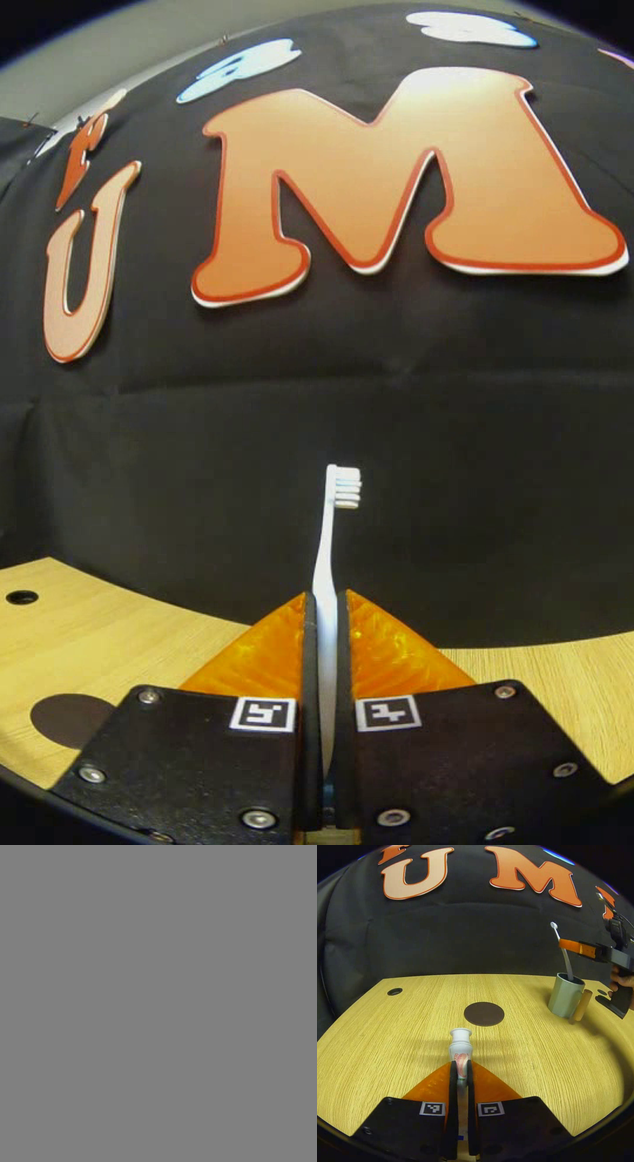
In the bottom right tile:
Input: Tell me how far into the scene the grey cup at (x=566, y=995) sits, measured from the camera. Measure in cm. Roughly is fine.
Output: 31 centimetres or so.
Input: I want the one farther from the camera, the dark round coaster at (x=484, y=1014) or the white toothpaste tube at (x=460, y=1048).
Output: The farther one is the dark round coaster.
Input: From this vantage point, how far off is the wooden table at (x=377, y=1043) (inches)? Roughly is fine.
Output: Close to 10 inches.
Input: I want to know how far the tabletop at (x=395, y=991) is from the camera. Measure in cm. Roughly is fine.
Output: Maybe 46 centimetres.
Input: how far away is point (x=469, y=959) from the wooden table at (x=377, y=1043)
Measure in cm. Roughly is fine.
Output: 45 centimetres or so.
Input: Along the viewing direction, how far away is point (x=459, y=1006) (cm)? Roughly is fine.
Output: That's 38 centimetres.
